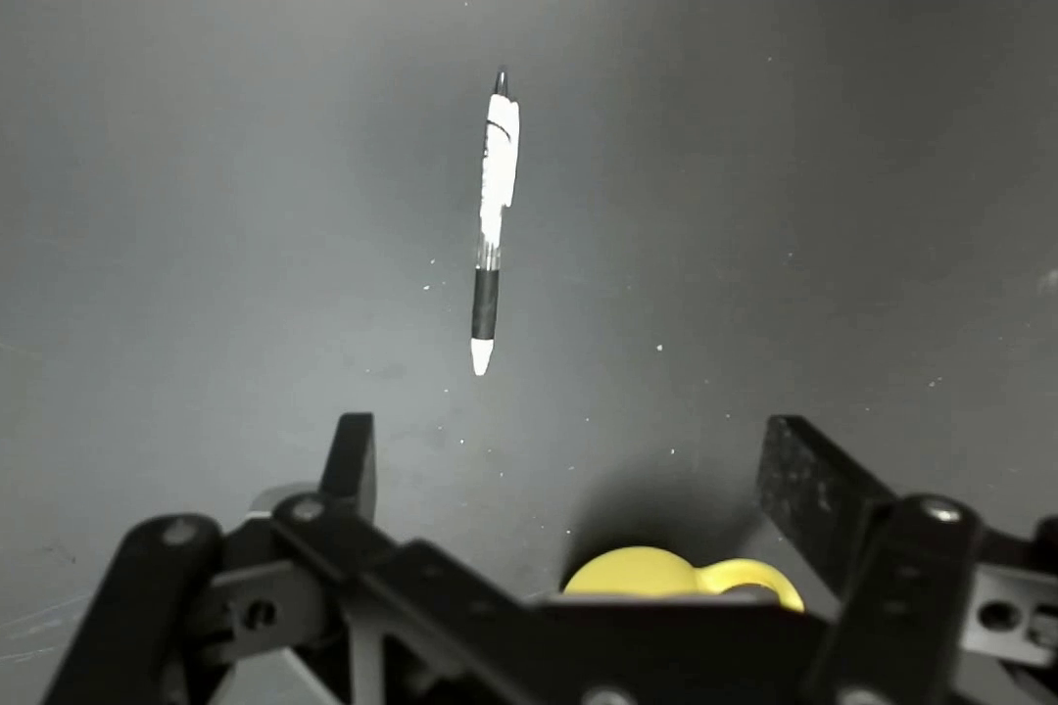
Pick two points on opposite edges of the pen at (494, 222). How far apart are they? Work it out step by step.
Real size ≈ 14.1 cm
Endpoints: (483, 373), (506, 74)
Apparent size = √((506 − 483)² + (373 − 74)²) = 300 px
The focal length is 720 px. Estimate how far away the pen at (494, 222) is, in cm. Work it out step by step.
Distance from the camera = focal length × real size / apparent size = 720 × 14.1 / 300 = 33.8 cm
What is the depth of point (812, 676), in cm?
7.3
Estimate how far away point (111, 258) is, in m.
0.343
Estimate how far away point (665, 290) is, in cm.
35.0
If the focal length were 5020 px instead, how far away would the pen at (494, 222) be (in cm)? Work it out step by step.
Distance from the camera = focal length × real size / apparent size = 5020 × 14.1 / 300 = 235.9 cm
